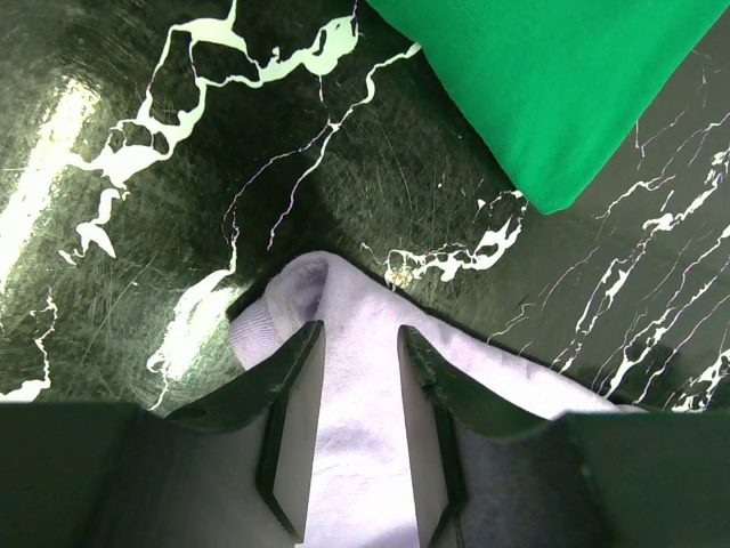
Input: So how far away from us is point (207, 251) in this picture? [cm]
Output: 15.2 cm
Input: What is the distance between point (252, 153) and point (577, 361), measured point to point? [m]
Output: 0.213 m
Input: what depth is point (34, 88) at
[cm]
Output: 11.8 cm
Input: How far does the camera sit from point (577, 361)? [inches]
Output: 10.0 in
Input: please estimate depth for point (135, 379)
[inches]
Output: 6.4 in
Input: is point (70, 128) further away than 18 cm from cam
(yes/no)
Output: no
